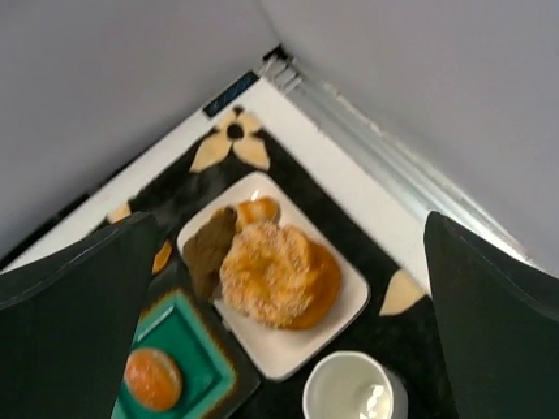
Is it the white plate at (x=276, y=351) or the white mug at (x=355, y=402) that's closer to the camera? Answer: the white mug
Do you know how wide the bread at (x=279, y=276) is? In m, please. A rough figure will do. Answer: 0.13m
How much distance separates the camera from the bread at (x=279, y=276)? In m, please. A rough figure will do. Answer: 0.56m
